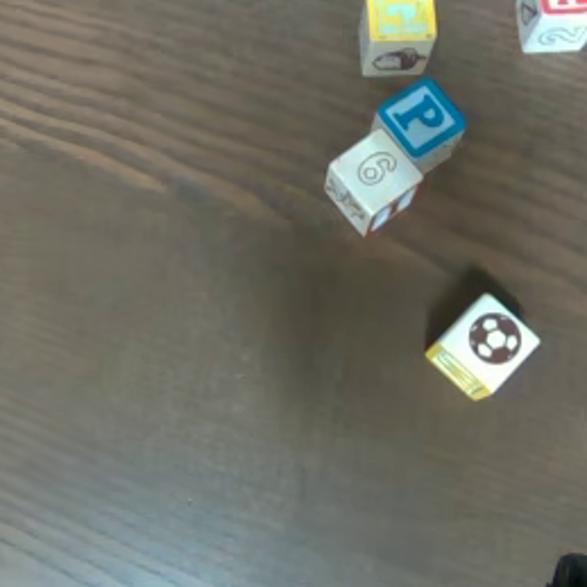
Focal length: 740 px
A person stands in front of the camera, facing it. Which of their hands, right or left, is farther from the blue-lettered cube near [422, 121]? Format: JSON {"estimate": "right"}
To centre the blue-lettered cube near [422, 121], which direction would be counterproductive to pan, left or right? Format: JSON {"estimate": "left"}
